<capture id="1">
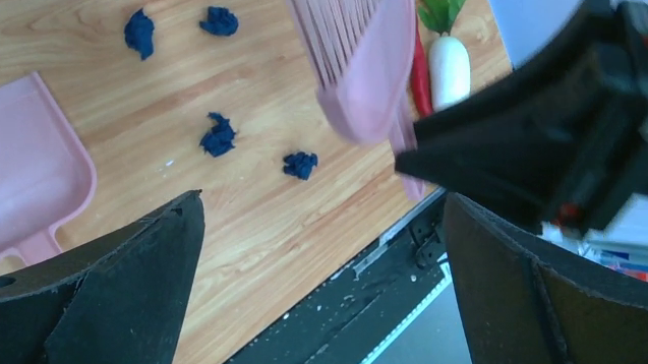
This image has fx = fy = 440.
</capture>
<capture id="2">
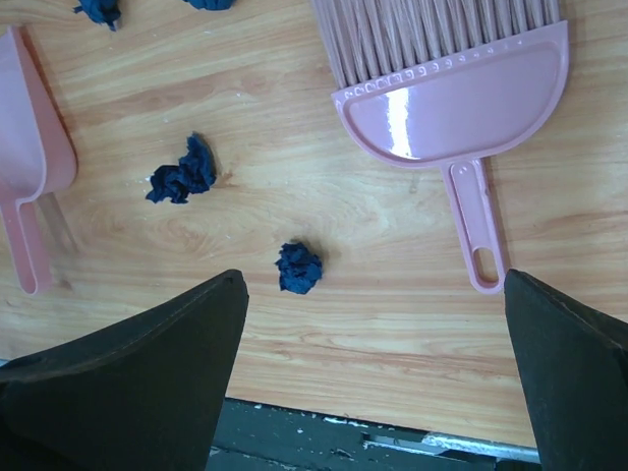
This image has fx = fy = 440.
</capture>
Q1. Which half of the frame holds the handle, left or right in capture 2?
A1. Right.

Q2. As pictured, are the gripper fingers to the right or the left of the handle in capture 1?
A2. Right.

